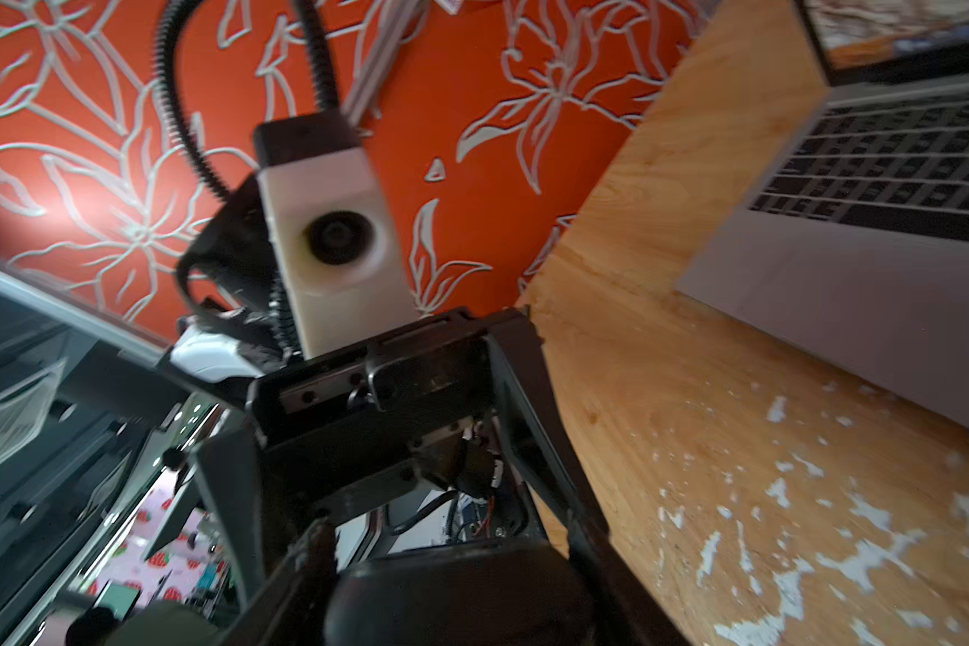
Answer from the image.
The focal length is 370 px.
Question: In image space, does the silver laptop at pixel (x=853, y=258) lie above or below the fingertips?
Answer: The silver laptop at pixel (x=853, y=258) appears above the fingertips in the image.

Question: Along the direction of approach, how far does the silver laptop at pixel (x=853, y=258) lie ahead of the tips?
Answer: The silver laptop at pixel (x=853, y=258): 20.9 cm.

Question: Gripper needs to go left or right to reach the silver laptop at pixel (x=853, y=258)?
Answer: Should be right.

